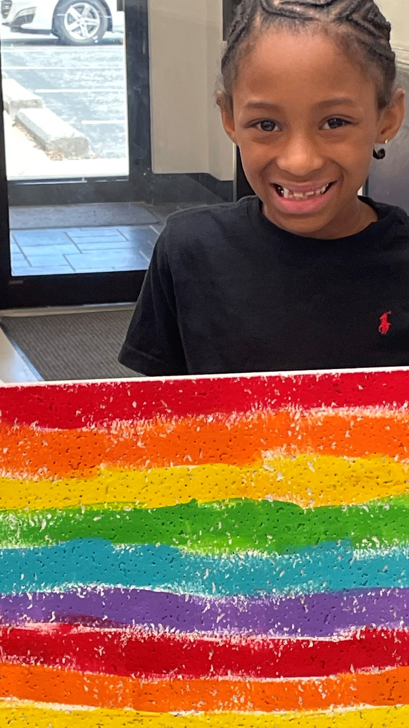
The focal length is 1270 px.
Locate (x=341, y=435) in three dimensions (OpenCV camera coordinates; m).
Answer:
(0.07, 0.04, 0.64)

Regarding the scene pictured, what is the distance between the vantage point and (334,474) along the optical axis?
638 millimetres

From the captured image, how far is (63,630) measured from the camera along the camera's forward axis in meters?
0.63

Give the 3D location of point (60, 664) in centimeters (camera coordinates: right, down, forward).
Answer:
(-7, 15, 64)

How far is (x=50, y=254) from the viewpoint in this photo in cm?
445

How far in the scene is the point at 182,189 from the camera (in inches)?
179

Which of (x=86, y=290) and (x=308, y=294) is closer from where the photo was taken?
(x=308, y=294)

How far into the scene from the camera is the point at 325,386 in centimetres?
64

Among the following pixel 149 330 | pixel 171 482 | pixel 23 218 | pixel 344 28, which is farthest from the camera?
pixel 23 218

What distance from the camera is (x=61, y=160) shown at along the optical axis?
4.39 meters

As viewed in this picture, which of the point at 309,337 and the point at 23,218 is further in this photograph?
the point at 23,218

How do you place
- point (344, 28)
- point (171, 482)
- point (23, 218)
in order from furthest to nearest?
1. point (23, 218)
2. point (344, 28)
3. point (171, 482)

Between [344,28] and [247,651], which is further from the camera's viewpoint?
[344,28]

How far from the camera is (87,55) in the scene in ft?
14.2

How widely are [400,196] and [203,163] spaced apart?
735 mm

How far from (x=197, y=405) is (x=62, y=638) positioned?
135mm

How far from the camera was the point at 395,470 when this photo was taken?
64cm

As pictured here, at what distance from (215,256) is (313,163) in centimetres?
17

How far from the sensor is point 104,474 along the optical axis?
24.6 inches

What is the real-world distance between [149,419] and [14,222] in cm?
383

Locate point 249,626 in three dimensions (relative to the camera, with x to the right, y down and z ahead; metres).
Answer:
(0.02, 0.13, 0.64)

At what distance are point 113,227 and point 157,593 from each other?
3.96 metres

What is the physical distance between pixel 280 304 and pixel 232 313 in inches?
1.6
